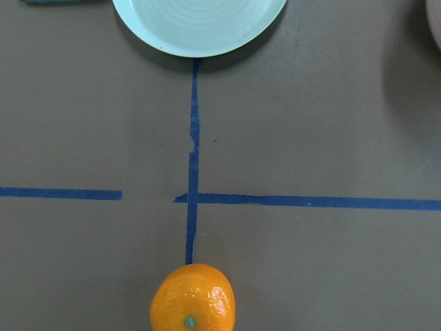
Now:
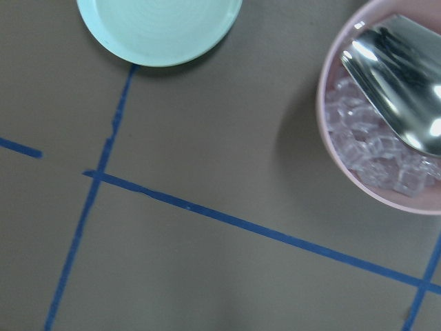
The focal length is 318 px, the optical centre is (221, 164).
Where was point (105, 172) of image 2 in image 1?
[199, 191]
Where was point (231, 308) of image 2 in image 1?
[403, 313]
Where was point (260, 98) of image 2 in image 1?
[350, 53]
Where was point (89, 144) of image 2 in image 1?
[171, 166]
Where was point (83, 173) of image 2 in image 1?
[175, 200]
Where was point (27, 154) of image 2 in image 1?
[105, 200]
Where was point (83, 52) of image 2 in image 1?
[138, 69]
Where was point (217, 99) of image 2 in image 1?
[301, 70]
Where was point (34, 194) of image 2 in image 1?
[125, 242]
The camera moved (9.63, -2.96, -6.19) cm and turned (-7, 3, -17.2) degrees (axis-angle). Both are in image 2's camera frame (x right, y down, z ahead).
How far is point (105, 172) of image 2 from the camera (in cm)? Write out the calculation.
In image 1: (199, 191)
Lens distortion: small
Without the rotation = (199, 191) rotated by (7, -3, 17.2) degrees = (181, 142)
Shift in x = 181 − 105 = 76 px
Pixels from centre = 181 − 221 = -40 px
Depth = (focal length × move right − pixels from centre × move ahead) / shift = (318 × 9.63 − (-40) × (-6.19)) / 76 = (3062.34 − 247.6) / 76 = 2814.74 / 76 = 37.0 cm
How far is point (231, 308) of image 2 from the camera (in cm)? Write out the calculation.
In image 1: (403, 313)
Lens distortion: small
Without the rotation = (403, 313) rotated by (7, -3, 17.2) degrees = (330, 306)
Shift in x = 330 − 231 = 99 px
Pixels from centre = 330 − 221 = 109 px
Depth = (focal length × move right − pixels from centre × move ahead) / shift = (318 × 9.63 − 109 × (-6.19)) / 99 = (3062.34 − (-674.71)) / 99 = 3737.05 / 99 = 37.7 cm
